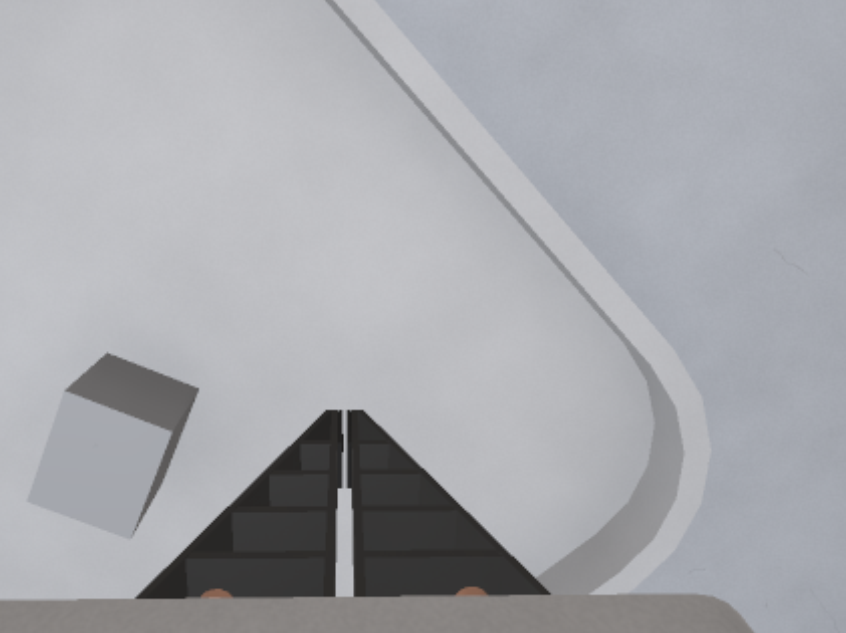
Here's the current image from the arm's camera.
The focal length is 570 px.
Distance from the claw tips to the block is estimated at 57 millimeters.
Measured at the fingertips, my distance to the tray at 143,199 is 80 millimeters.
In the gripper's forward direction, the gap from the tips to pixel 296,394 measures 17 millimeters.
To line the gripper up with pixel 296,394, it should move 14 millimeters to the left and 1 millimeter up.
